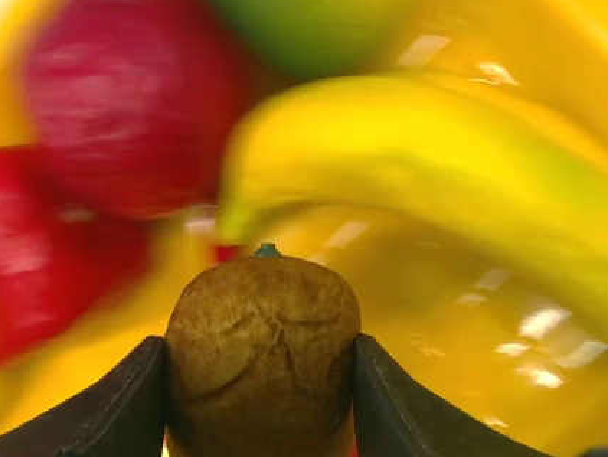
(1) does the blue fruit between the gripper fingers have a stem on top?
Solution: Yes, but the fruit is brown
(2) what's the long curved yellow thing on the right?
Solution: A banana, probably a toy
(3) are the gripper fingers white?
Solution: No, they're black.
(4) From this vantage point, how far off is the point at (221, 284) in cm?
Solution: 13
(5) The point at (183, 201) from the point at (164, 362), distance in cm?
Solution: 7
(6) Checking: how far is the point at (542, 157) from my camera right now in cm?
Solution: 14
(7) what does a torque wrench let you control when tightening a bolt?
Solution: The tightening torque
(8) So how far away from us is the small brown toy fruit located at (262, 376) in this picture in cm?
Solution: 12
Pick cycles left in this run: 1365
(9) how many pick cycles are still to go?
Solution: 1365 cycles
